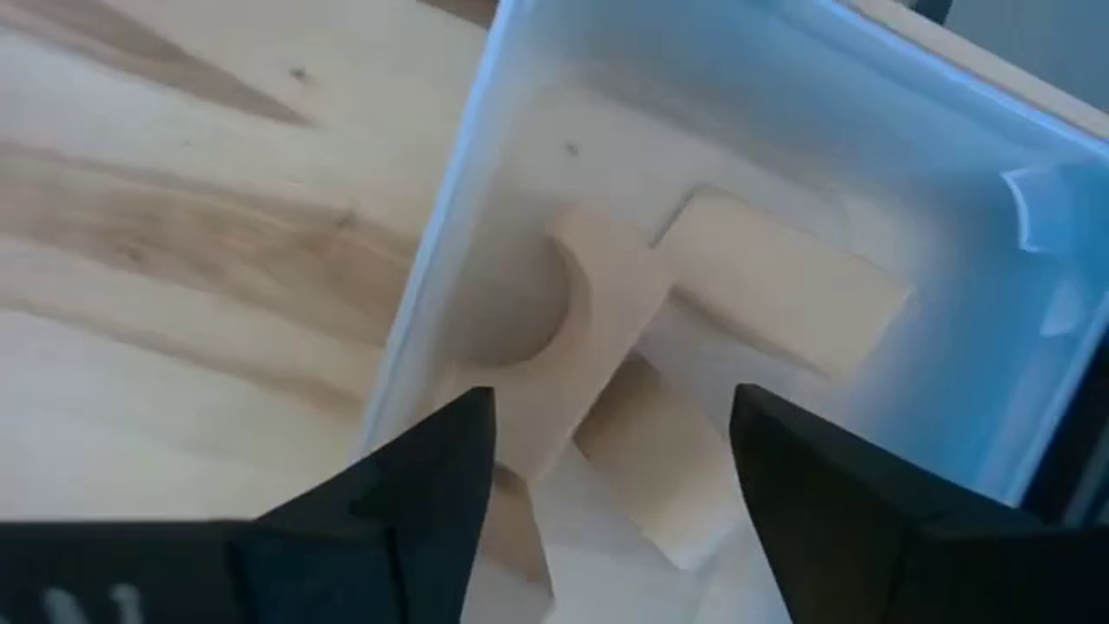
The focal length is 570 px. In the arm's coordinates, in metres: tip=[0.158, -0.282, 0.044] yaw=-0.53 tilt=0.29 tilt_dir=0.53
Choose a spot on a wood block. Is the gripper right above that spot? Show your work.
Wood block: at (655, 451)
Where the gripper would land: (588, 381)
Error right in the image ~ 0.019 m
Error up in the image ~ -0.020 m
Image right, in the arm's axes = (cos(yaw), sin(yaw)) = (cos(-0.53), sin(-0.53)) = (0.863, -0.506)
Image up, in the arm's axes = (-sin(yaw), cos(yaw)) = (0.506, 0.863)
Move = error right * image right + error up * image up = 0.019 * (0.863, -0.506) + (-0.020) * (0.506, 0.863) = (0.006, -0.027) m
New position = tip + move = (0.158, -0.282) + (0.006, -0.027) = (0.164, -0.309) m
Length of the move = sqrt(0.006**2 + (-0.027)**2) = 0.028 m
Lined up (within 0.02 m)? 0.028 >= 0.02, so no
